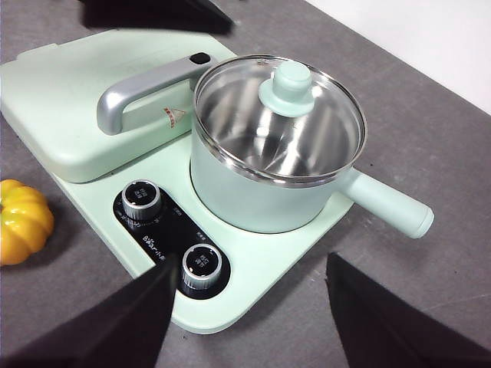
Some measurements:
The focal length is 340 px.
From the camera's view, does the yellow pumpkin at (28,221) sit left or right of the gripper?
Left
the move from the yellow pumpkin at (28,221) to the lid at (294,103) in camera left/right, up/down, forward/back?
Right: 23.5 cm, up: 10.0 cm, back: 2.7 cm
